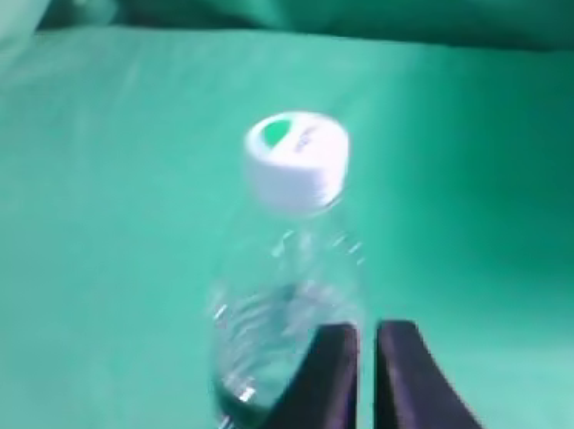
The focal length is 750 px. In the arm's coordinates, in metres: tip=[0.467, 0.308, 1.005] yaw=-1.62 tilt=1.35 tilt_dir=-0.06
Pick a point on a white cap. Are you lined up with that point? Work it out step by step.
White cap: at (297, 151)
Where the gripper would land, going straight down: below the image
Gap right in the image: about -0.019 m
Gap up in the image: about 0.100 m
Image right, in the arm's axes = (cos(yaw), sin(yaw)) = (cos(-1.62), sin(-1.62)) = (-0.049, -0.999)
Image up, in the arm's axes = (-sin(yaw), cos(yaw)) = (0.999, -0.049)
Move = gap right * image right + gap up * image up = -0.019 * (-0.049, -0.999) + 0.100 * (0.999, -0.049) = (0.101, 0.014) m
Goal = tip + move = (0.467, 0.308) + (0.101, 0.014) = (0.568, 0.322) m
Length of the move = sqrt(0.101^2 + 0.014^2) = 0.102 m
Lined up (within 0.02 m)? 0.102 >= 0.02, so no
